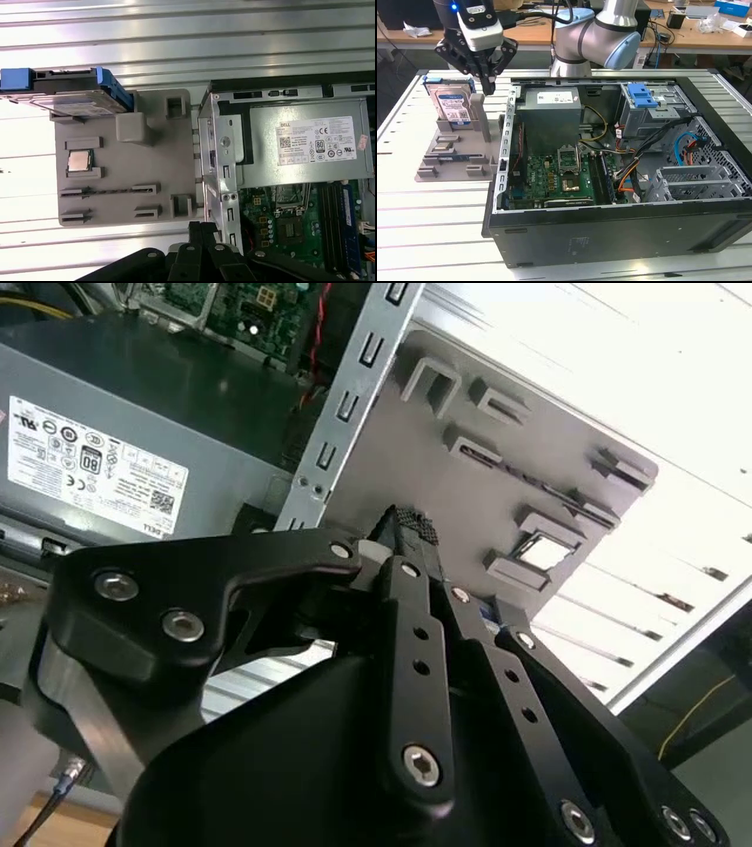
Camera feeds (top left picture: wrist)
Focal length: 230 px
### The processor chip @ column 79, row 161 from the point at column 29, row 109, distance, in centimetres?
~12.7 cm

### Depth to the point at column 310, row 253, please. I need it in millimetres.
358 mm.

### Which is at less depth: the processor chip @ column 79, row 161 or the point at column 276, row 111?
Should be the point at column 276, row 111.

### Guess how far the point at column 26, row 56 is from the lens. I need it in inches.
Estimated at 14.9 in.

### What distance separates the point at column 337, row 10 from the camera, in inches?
Close to 15.5 in.

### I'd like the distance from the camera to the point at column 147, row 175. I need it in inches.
It's roughly 14.4 in from the lens.

